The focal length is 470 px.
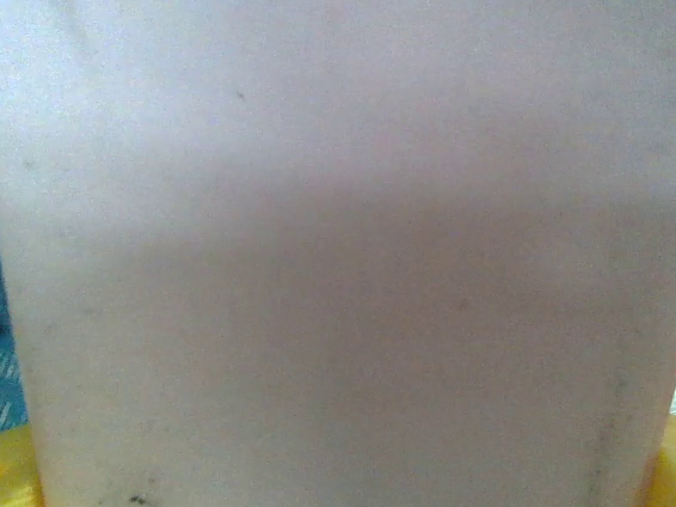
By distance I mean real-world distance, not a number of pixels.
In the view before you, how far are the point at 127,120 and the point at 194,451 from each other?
43 mm

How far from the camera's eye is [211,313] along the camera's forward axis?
58 mm

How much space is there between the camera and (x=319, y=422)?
0.201 ft

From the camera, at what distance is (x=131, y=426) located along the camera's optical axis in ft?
0.20

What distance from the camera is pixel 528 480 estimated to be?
0.06 m

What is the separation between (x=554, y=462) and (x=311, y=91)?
0.188 feet

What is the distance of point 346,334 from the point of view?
58 mm

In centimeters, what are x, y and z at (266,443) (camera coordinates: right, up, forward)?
(-0.9, -2.5, 6.2)

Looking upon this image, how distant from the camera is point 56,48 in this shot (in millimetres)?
51

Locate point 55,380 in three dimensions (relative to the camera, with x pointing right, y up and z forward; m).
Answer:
(-0.037, -0.017, 0.061)

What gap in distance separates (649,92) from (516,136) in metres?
0.02

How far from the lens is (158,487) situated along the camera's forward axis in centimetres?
6.4

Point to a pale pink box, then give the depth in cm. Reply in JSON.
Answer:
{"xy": [335, 249], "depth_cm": 5.6}

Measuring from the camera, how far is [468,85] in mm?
52

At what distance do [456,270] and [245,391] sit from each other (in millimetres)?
31
